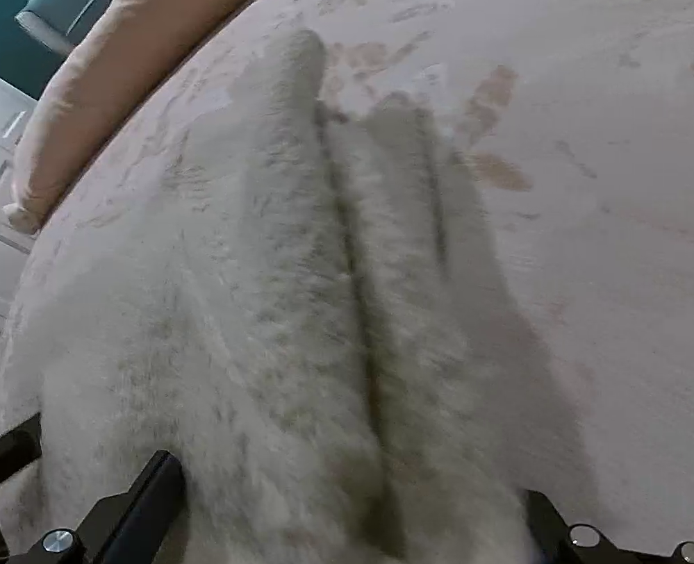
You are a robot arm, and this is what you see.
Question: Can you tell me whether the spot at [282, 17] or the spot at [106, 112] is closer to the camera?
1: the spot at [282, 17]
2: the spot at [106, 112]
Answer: 1

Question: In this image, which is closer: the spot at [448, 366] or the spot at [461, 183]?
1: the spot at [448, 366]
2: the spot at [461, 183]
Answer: 1

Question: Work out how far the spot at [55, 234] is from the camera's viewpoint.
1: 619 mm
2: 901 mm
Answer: 1

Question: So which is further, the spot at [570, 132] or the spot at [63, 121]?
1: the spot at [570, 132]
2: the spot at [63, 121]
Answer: 2

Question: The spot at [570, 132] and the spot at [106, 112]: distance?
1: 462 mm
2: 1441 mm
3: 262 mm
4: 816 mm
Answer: 4

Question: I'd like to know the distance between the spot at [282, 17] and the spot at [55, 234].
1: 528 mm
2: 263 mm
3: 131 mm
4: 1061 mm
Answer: 1

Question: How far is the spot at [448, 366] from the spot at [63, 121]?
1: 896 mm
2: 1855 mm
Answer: 1

